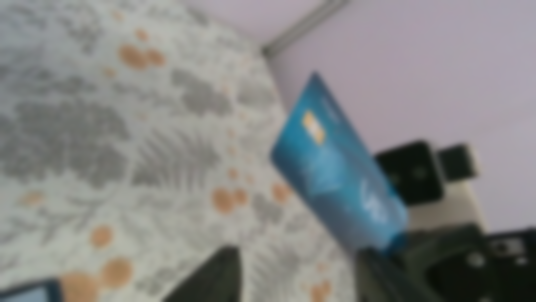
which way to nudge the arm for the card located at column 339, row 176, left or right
Right
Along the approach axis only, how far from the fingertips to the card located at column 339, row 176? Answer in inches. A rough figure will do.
Approx. 1 inch
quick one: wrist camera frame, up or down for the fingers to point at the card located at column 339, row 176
Up
